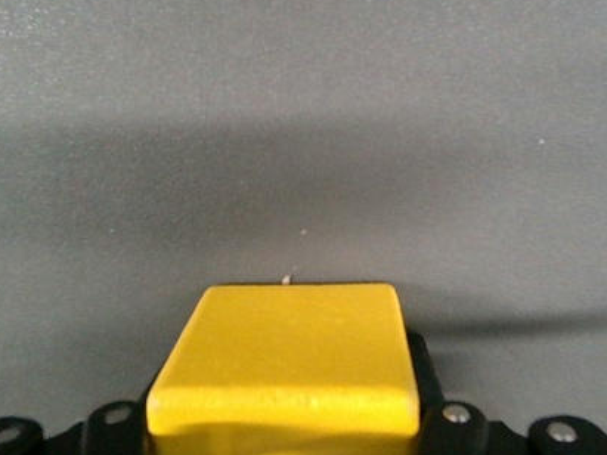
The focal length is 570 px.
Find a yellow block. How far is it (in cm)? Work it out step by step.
Location: (282, 404)
Edges: (148, 402), (417, 402)
Span in the image = 417 - 148 = 269 px
True span ≈ 4.7 cm
Distance from the camera = focal length × true span / span in the image = 570 × 4.7 / 269 = 10.0 cm
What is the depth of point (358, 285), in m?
0.146
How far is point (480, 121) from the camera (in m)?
0.140
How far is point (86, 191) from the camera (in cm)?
14.4
